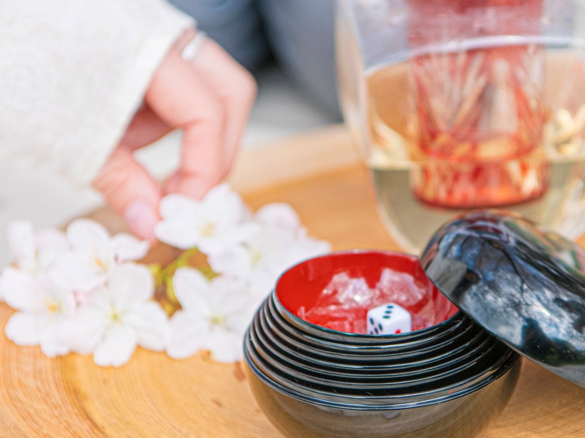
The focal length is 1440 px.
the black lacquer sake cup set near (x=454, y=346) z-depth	428 millimeters
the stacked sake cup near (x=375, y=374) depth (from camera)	420 millimeters
